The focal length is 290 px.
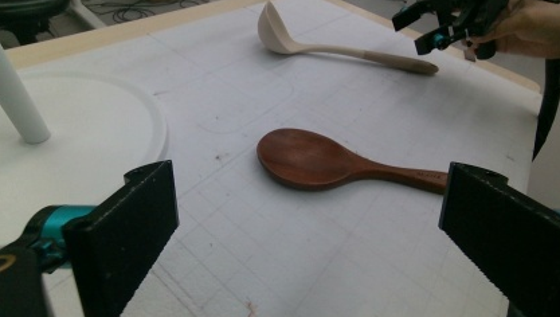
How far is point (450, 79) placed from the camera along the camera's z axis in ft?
1.55

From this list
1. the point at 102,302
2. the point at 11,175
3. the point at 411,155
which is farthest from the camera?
the point at 411,155

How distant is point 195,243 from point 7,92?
0.572ft

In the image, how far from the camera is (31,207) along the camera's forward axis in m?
0.20

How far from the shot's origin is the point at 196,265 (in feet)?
0.68

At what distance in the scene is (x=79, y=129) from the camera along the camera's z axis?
10.32 inches

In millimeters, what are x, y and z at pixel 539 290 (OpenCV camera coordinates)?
(58, 30, 66)

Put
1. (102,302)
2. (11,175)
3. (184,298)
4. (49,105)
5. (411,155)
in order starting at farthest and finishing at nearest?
1. (411,155)
2. (49,105)
3. (11,175)
4. (184,298)
5. (102,302)

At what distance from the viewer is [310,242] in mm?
233

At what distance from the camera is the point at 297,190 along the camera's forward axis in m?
0.27

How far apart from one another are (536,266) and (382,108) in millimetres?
337

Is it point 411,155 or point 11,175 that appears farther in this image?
point 411,155

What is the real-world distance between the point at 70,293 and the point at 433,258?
0.27 m

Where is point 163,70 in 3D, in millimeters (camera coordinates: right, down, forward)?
(-145, -109, 361)

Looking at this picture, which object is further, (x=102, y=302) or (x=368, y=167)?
(x=368, y=167)

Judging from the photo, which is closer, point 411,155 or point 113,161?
point 113,161

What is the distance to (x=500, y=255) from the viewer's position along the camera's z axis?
0.07m

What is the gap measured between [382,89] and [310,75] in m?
0.10

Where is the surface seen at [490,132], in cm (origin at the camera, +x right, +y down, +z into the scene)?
(28.0, -3.5, 38.4)

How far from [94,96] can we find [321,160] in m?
0.24

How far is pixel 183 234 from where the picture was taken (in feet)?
0.72

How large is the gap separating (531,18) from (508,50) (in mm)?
54

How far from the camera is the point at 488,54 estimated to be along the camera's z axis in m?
0.41
